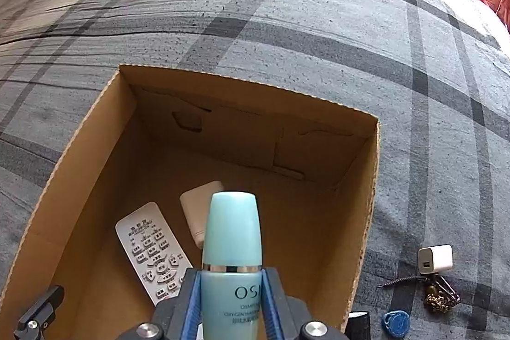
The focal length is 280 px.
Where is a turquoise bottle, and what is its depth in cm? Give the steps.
Pixel: (232, 252)
Edges: (201, 289), (260, 290)
Apparent size = sqrt((260 - 201)**2 + (290 - 289)**2) = 59 px
Physical size ~ 2.4 cm
Distance = focal length * physical size / apparent size = 280 * 2.4 / 59 = 11.4 cm
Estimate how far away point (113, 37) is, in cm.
40.4
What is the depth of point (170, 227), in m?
0.27
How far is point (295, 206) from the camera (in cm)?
27.1
